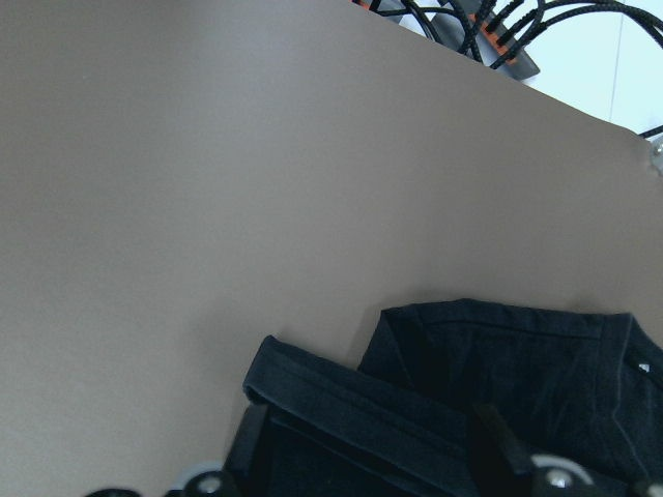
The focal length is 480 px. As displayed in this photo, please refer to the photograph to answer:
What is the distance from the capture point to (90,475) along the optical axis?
0.212 metres

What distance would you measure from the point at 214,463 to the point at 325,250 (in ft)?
0.413

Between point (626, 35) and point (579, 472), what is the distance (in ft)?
1.813

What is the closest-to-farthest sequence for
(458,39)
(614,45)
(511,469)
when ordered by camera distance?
1. (511,469)
2. (458,39)
3. (614,45)

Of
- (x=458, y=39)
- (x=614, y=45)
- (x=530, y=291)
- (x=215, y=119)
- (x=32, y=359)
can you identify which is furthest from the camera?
(x=614, y=45)

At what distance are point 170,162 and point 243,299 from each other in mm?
89

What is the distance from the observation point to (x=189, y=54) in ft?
0.963

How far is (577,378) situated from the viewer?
0.968 ft

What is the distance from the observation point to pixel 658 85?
1.638ft

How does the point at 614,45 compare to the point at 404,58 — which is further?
the point at 614,45

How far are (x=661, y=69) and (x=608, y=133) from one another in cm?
22.4

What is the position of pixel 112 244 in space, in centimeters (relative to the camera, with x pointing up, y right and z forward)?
(0.3, -11.5, 25.1)

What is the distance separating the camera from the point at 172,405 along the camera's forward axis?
0.232 meters

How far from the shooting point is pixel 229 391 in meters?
0.242

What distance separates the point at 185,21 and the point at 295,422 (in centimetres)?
24.6

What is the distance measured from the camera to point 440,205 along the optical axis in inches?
12.30

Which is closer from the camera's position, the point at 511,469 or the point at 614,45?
the point at 511,469

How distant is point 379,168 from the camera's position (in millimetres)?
308

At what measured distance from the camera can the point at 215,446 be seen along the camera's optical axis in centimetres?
23.1

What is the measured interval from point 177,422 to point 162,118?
0.550 ft

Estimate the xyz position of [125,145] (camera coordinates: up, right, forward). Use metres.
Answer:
(0.059, -0.115, 0.269)

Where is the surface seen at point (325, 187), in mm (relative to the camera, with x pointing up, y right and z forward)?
(39, -4, 294)

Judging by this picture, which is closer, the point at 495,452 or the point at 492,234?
the point at 495,452
